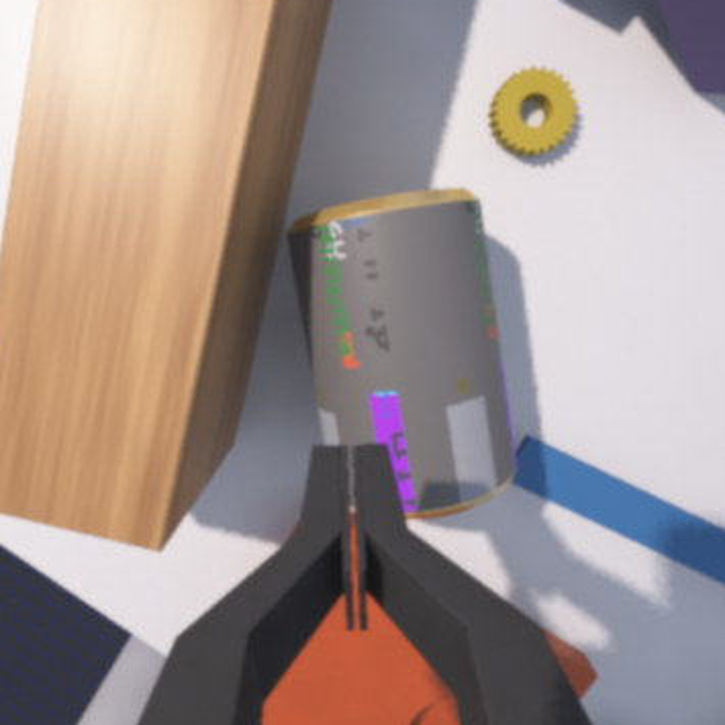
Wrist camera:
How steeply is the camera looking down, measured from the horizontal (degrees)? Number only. 79
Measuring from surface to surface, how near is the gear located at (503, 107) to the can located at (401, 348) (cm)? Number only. 3.6
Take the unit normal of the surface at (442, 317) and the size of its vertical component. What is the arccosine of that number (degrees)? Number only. 20
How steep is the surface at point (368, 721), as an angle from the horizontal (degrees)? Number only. 0
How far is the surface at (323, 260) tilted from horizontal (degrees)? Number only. 39
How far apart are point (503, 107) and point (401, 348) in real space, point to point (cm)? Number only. 12.1
